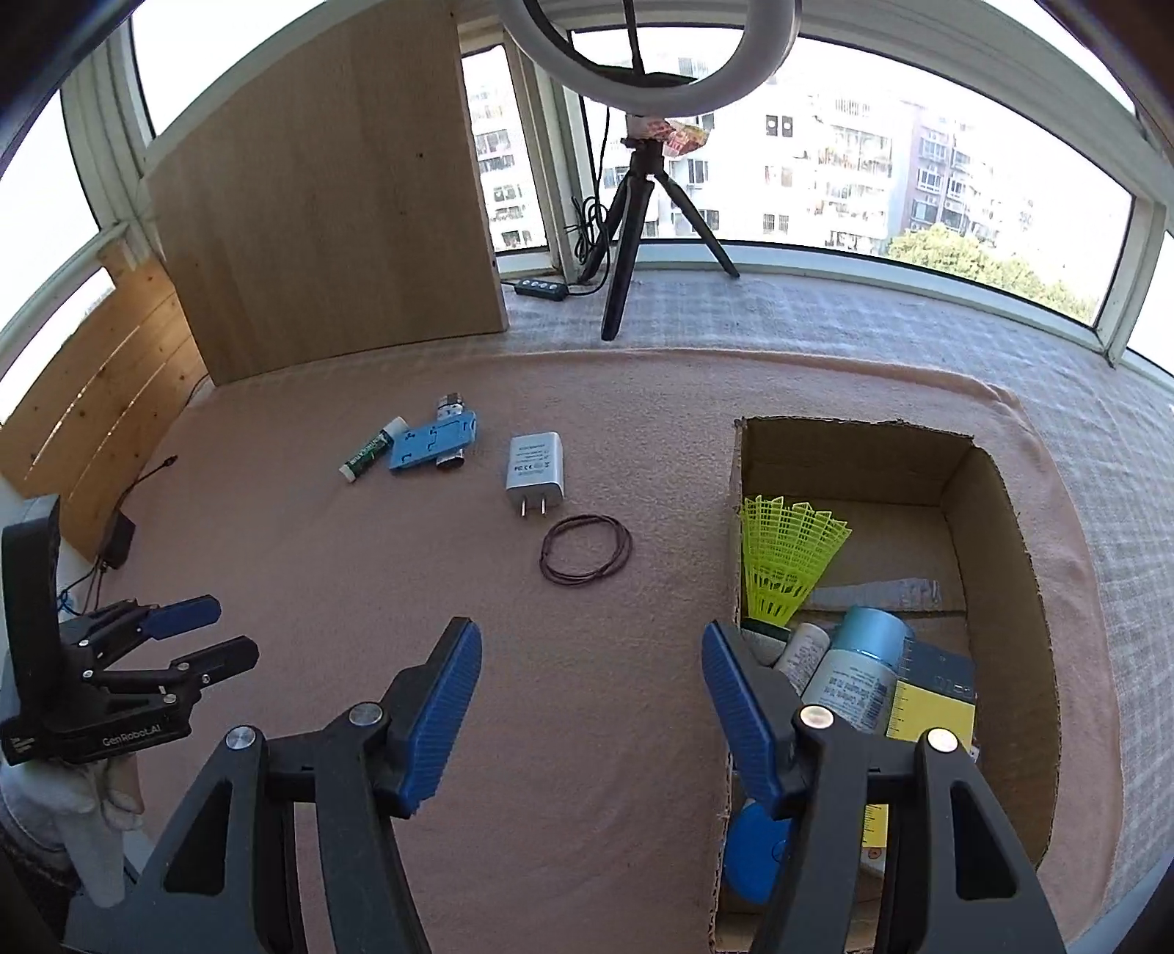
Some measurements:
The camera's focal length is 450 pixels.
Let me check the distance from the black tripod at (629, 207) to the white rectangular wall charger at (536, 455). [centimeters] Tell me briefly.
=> Looks like 25.3 centimeters.
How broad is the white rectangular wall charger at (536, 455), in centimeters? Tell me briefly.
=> Something like 3.7 centimeters.
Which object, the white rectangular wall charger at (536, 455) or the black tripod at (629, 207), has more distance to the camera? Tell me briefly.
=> I'd go with the black tripod.
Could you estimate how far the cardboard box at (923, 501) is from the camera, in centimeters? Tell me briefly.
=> The cardboard box at (923, 501) sits about 24.6 centimeters away.
